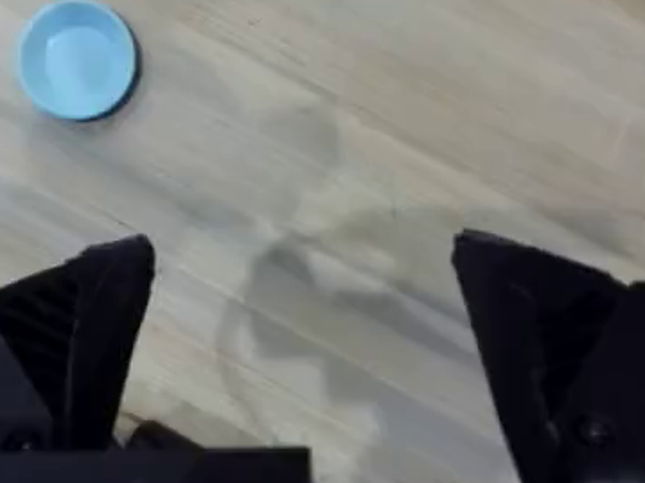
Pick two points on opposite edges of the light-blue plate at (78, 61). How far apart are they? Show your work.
Physical size: about 7.9 cm
Opposite edges: (18, 59), (137, 59)
Apparent size = 137 - 18 = 119 px
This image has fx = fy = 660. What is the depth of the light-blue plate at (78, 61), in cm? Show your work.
Depth = focal length * physical size / apparent size = 660 * 7.9 / 119 = 43.8 cm
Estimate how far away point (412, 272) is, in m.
0.432
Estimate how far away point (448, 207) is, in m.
0.431
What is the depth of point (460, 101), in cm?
42.9
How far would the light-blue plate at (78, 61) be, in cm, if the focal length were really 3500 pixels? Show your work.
Depth = focal length * physical size / apparent size = 3500 * 7.9 / 119 = 232.4 cm
